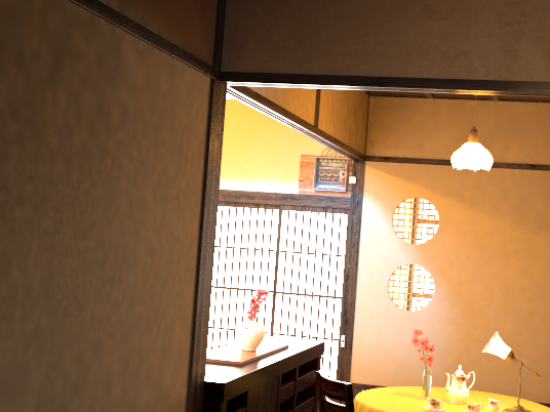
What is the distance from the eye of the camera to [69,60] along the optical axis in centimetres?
311

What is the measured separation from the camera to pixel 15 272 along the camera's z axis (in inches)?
113

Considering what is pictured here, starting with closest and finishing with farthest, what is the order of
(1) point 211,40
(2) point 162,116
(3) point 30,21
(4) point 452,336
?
(3) point 30,21, (2) point 162,116, (1) point 211,40, (4) point 452,336

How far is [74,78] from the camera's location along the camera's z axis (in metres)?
3.15

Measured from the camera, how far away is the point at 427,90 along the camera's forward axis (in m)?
4.22

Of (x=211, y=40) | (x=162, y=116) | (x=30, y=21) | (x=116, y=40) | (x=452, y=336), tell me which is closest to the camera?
(x=30, y=21)

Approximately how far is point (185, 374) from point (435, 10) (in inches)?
81.1

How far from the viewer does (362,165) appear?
8.19 metres

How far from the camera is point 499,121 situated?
7.87 metres

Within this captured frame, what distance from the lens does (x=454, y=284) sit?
7909 millimetres

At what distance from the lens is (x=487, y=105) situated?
791cm

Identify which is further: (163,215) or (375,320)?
(375,320)

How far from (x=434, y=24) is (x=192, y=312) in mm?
1764

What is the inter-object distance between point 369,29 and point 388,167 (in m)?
3.93

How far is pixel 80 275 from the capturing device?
3.27 meters

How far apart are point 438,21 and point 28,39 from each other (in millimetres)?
2035

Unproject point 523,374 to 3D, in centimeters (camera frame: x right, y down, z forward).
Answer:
(215, 146, 771)

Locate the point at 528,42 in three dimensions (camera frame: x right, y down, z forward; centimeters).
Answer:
(115, -74, 406)

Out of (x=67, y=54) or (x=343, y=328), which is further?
(x=343, y=328)

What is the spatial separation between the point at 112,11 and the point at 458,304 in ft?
17.3

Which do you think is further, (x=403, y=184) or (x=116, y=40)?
(x=403, y=184)

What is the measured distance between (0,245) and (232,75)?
1916 mm

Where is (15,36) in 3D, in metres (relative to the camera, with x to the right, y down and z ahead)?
(-0.77, -0.51, 2.80)
